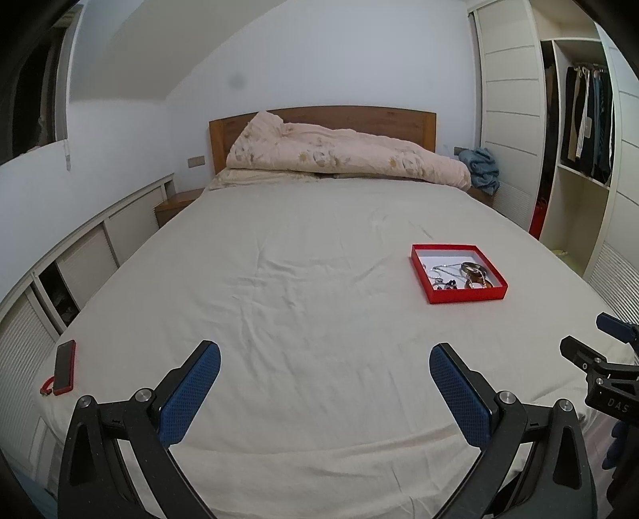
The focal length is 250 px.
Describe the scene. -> A bedroom is seen through a wide-angle lens, with a large bed covered by a pale sheet and a floral quilt or pillow bundled near the wooden headboard. A red-edged open box of jewelry-like items and a red and black phone-like object lie on the bed. Black gripper jaws with blue pads reach in from the bottom, and an open wardrobe with hanging clothes stands at the right.
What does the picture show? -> It shows black grippers with blue pads over a pale-sheeted bed in a white-walled bedroom.
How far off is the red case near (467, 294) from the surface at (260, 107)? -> approximately 1.9 m
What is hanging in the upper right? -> Clothes are hanging in an open wardrobe.
